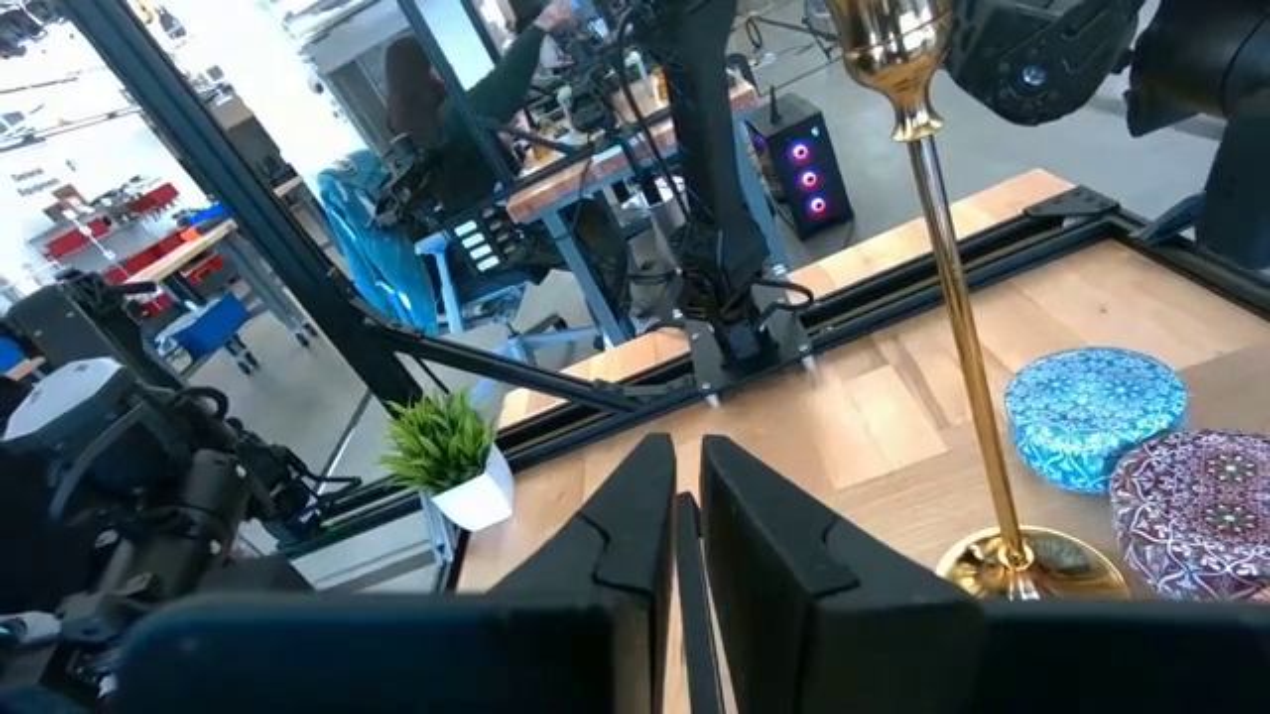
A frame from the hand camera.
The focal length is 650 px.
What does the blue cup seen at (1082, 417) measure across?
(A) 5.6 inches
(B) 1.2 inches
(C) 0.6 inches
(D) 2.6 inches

(D)

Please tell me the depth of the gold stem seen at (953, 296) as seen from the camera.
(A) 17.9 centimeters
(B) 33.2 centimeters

(A)

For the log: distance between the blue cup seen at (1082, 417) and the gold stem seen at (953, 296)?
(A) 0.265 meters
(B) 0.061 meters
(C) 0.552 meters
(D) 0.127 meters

(D)

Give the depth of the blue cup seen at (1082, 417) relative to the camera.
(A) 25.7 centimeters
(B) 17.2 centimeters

(A)

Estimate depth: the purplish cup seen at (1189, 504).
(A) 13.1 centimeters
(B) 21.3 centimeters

(B)

